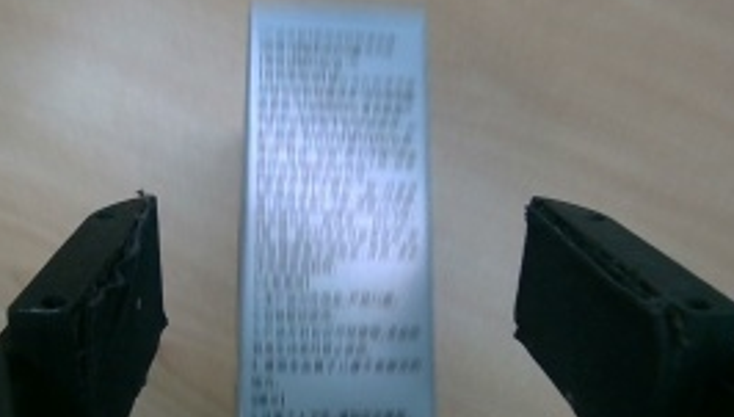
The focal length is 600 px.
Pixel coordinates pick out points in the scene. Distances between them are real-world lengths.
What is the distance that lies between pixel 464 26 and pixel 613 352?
0.161 m

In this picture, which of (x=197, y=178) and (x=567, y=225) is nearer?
(x=567, y=225)

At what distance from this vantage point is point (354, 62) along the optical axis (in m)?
0.112

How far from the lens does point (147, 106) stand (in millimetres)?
191

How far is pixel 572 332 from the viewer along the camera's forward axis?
0.296 ft

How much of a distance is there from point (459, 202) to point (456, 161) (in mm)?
14

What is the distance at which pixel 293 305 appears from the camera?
0.104 meters

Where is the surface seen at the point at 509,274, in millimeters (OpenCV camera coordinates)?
(46, 22, 208)

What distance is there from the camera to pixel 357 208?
0.109 m

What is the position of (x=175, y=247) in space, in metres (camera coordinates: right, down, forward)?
(-0.061, 0.012, 0.186)

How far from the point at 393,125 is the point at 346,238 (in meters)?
0.023

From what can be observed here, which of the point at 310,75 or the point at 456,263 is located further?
the point at 456,263

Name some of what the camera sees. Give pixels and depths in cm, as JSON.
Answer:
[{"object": "carton", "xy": [338, 269], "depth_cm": 10.6}]

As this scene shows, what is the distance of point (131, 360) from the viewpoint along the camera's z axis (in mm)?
82

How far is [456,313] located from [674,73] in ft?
0.398

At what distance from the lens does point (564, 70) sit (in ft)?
0.736

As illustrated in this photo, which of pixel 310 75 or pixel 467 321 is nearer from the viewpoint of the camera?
pixel 310 75

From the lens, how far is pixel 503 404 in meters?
0.200
